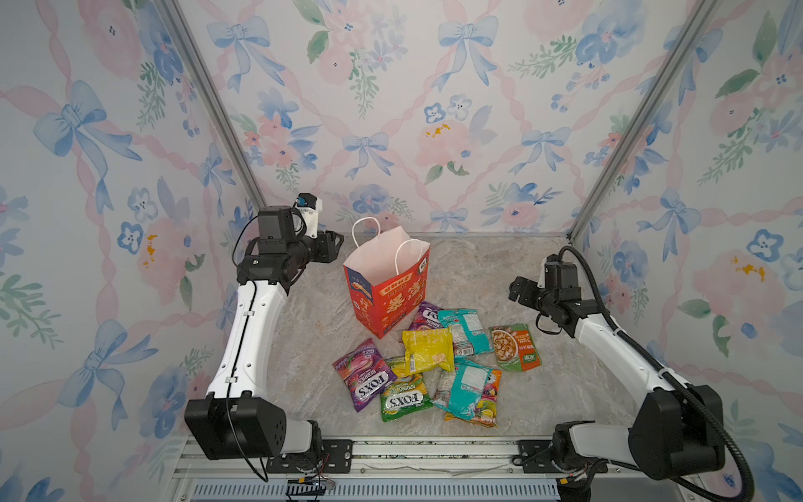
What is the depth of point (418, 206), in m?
1.169
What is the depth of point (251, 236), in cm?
110.2
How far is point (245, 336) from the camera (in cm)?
44.9
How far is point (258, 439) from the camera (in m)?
0.407
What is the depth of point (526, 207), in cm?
117.5
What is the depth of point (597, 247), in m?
1.125
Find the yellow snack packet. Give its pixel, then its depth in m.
(425, 349), 0.872 m
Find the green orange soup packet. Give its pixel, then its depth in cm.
(513, 347), 93.3 cm
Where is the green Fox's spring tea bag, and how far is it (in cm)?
(404, 395), 82.4 cm
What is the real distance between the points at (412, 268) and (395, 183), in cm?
43.0
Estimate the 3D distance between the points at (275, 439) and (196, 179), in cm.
70.4
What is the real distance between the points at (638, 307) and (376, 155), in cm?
92.8
